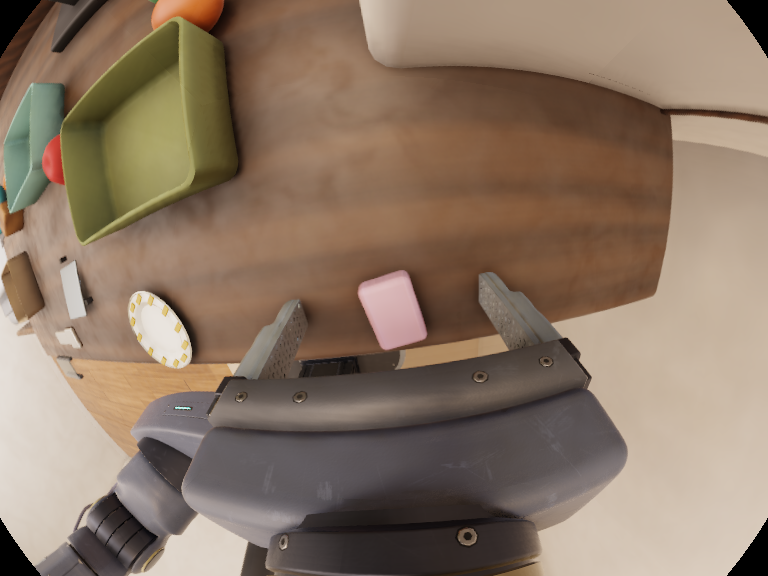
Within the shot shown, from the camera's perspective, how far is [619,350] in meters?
0.499

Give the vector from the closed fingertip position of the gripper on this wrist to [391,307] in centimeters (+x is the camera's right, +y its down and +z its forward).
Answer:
(0.0, 0.3, -1.4)

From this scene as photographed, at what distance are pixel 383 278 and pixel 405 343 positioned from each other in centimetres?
4.3

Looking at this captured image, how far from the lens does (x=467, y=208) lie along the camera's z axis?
140 mm

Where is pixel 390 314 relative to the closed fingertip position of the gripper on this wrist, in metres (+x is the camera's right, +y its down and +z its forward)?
(0.000, 0.007, -0.012)

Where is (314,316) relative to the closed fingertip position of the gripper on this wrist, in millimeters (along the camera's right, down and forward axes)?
(-48, 11, 5)

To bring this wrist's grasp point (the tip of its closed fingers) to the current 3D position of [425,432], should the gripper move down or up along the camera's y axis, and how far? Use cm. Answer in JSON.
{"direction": "down", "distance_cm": 2.5}

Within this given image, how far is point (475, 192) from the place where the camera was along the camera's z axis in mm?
136

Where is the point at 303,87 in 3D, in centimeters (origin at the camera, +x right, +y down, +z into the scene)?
(-4.2, -10.5, 11.0)

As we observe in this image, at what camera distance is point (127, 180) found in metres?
0.119

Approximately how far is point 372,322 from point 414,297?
0.093ft

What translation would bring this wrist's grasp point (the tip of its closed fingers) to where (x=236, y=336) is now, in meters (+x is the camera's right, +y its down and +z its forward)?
(-0.113, 0.028, 0.013)

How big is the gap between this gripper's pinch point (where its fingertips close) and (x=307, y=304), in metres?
0.052

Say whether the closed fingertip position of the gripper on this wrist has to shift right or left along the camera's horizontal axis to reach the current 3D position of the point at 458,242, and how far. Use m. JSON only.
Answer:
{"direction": "right", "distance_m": 0.039}

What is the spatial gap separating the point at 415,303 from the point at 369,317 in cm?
2.7

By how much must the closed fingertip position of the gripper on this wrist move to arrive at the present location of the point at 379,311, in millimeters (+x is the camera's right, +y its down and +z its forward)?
(-6, 5, -13)

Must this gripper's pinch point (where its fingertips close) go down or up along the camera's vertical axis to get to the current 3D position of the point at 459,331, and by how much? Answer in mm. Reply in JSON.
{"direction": "down", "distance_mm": 21}

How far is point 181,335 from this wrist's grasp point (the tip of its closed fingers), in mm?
164

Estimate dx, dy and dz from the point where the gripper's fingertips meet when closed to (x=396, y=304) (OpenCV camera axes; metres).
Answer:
(0.003, 0.001, -0.015)

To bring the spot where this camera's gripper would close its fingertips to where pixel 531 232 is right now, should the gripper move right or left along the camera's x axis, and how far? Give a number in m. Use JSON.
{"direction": "right", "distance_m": 0.086}
